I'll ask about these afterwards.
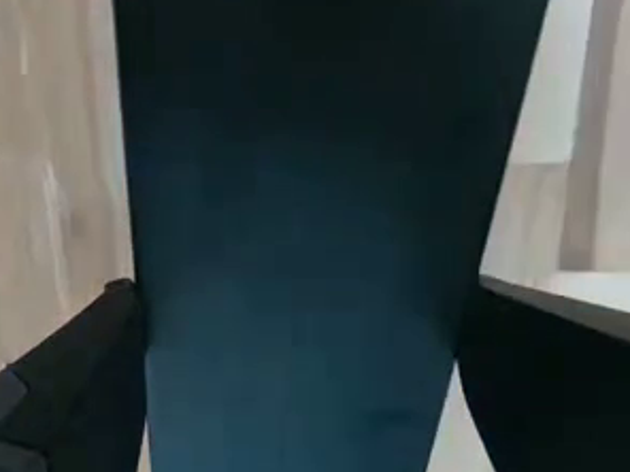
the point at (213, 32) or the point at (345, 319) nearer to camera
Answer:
point at (213, 32)
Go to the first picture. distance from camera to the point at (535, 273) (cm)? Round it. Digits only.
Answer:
20
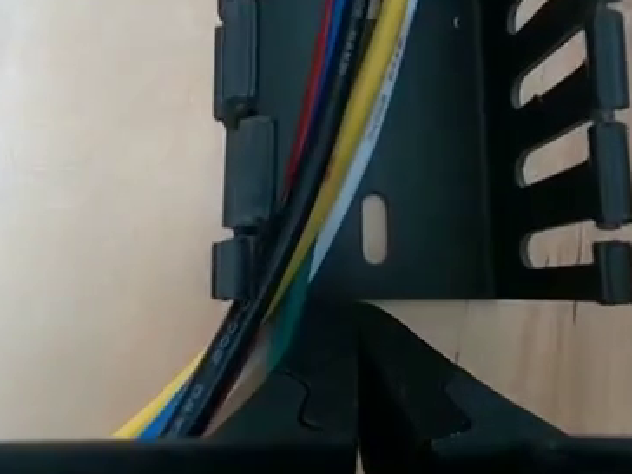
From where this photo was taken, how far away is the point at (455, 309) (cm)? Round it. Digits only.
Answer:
11
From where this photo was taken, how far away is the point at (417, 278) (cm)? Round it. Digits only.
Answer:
11
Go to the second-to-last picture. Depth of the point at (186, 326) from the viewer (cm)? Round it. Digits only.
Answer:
10
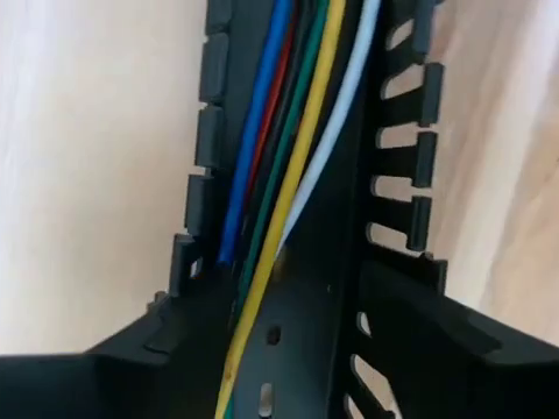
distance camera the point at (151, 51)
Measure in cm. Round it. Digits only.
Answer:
12
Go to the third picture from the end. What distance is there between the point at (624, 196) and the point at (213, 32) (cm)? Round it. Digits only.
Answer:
14
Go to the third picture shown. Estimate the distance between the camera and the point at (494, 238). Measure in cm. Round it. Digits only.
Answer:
16
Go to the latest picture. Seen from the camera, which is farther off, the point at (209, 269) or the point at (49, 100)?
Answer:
point at (49, 100)
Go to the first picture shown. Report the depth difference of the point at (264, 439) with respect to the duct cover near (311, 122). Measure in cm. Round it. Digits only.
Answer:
3
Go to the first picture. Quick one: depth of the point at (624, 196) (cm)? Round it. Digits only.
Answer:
19
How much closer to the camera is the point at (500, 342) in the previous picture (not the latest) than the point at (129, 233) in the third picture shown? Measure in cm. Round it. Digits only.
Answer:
2
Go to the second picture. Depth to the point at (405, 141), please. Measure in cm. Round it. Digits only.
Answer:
11
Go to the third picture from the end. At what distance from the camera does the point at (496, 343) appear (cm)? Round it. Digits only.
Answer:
10
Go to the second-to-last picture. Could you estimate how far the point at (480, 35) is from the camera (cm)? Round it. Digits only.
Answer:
11
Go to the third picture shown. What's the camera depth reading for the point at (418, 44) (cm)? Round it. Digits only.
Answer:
9
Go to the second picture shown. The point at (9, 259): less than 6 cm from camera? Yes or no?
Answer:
no
